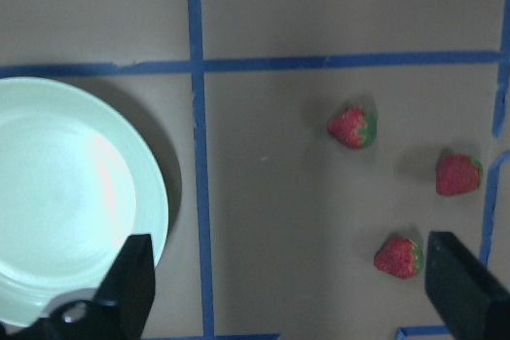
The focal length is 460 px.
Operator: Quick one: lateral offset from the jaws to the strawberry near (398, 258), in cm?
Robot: 10 cm to the right
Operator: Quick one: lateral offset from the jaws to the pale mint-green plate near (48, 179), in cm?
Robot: 18 cm to the left
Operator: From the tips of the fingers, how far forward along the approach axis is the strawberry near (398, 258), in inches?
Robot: 8 in
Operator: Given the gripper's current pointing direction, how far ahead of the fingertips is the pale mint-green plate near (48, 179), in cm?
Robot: 19 cm
